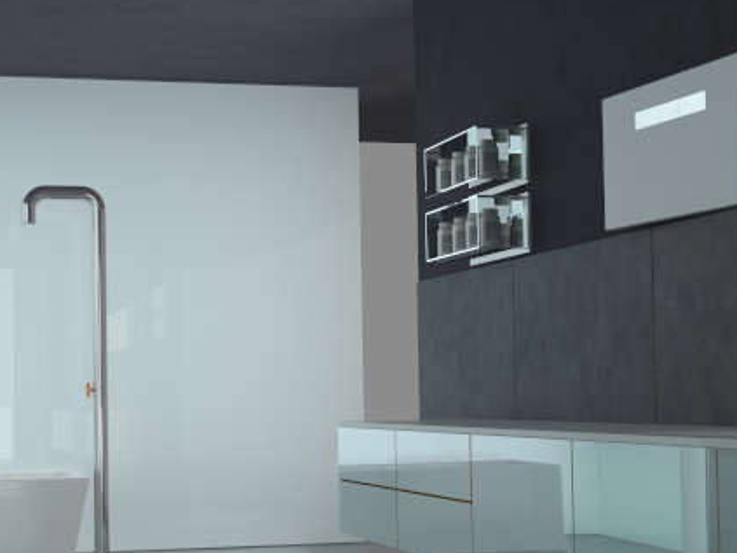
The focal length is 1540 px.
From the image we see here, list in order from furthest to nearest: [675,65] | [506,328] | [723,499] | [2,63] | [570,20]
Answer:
[2,63] > [506,328] > [570,20] > [675,65] > [723,499]

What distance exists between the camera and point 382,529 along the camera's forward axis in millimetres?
7100

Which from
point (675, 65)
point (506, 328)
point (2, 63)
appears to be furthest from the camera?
point (2, 63)

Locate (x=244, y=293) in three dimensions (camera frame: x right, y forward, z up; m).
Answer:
(-1.01, 12.54, -0.14)

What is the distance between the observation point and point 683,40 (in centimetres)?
601

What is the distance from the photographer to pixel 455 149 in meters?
7.98

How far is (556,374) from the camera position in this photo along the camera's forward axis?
277 inches

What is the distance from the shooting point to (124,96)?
12.4 m

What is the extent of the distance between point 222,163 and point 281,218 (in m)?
0.67

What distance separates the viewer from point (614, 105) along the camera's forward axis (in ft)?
20.6

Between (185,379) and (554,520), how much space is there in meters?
7.37

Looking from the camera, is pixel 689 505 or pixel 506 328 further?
pixel 506 328

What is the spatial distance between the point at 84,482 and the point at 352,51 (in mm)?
3764

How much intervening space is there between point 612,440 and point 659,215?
1.38 metres

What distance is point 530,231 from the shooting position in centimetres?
737

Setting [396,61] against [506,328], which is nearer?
[506,328]

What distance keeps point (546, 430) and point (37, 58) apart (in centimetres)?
721

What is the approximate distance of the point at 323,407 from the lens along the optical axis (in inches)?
498

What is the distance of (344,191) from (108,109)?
205 cm

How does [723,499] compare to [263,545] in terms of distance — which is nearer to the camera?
[723,499]

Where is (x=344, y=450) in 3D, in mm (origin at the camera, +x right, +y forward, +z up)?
(-124, 7704, -871)

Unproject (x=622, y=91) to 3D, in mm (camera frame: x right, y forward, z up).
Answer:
(1042, 6486, 758)

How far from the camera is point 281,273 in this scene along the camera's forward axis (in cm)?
1264
